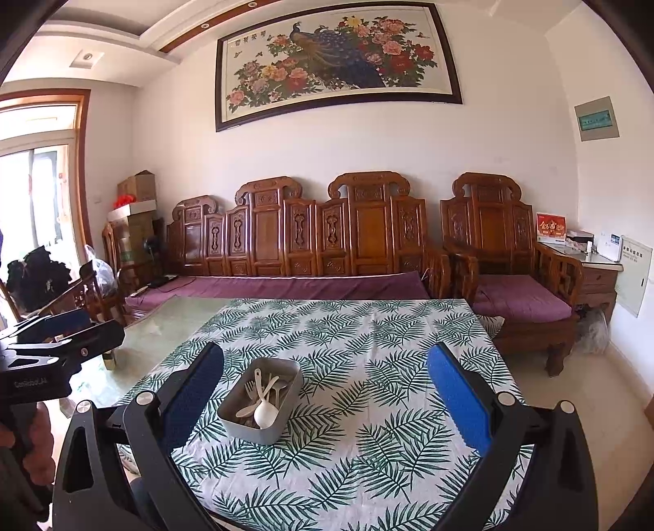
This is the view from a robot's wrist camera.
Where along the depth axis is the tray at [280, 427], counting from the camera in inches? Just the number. 15.8
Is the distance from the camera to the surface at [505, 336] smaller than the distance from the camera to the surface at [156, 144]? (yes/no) yes
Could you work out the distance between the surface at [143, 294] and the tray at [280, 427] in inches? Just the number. 65.7
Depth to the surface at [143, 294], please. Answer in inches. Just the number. 58.9
